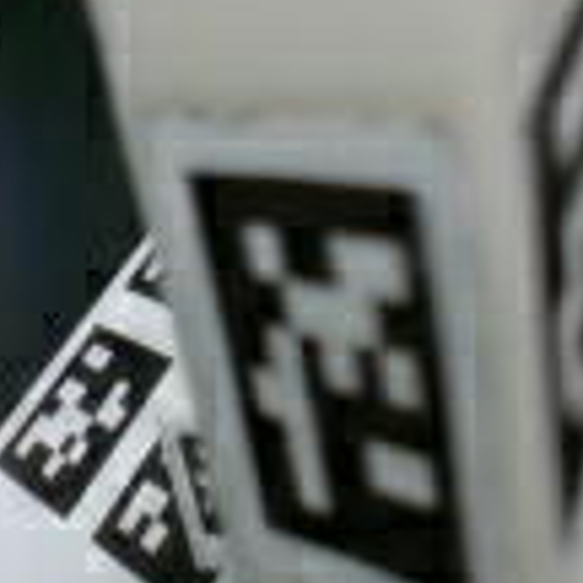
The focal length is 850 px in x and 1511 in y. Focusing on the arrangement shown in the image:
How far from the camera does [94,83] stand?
46.4cm

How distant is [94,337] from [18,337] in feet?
0.135

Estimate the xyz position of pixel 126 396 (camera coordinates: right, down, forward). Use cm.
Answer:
(-5.6, 2.0, 29.0)

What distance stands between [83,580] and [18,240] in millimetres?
169

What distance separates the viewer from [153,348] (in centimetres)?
30.1

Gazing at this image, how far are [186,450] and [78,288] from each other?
141mm

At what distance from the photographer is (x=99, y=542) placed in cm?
25.5

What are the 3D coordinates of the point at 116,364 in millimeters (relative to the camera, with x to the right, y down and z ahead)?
(-62, 15, 305)

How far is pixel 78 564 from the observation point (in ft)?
0.829

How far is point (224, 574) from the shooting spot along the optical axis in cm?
22.7

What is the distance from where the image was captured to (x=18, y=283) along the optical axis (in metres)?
0.369

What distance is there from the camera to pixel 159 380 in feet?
0.948

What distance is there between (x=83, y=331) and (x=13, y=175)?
5.37 inches

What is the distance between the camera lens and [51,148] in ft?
1.442

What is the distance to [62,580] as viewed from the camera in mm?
252

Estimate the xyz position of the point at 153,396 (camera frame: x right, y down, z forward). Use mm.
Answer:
(-46, 20, 284)
